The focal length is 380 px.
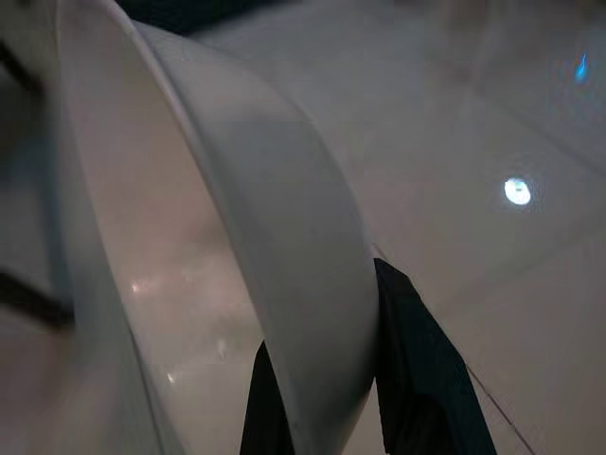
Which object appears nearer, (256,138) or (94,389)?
(256,138)

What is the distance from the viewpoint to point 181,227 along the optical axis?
18.9cm

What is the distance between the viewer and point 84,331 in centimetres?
89.6

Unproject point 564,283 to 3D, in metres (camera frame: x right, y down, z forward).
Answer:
(0.556, 0.125, 0.817)

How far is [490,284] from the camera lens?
2.731 ft

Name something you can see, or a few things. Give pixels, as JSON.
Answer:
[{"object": "white bowl", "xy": [219, 255]}]

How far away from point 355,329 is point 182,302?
0.146 meters

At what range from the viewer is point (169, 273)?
194 millimetres

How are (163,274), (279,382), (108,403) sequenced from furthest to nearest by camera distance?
(108,403)
(163,274)
(279,382)

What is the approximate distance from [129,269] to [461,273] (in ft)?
2.595

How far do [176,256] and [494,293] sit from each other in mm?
799

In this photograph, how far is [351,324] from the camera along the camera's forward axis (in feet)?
0.225

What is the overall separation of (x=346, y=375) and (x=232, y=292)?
0.141 m

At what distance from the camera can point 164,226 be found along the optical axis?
7.36 inches

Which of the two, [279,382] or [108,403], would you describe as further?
[108,403]

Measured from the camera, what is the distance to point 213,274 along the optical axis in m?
0.197

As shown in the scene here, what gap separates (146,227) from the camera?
187 mm

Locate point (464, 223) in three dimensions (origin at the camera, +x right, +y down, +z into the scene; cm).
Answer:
(37.9, -0.4, 90.5)
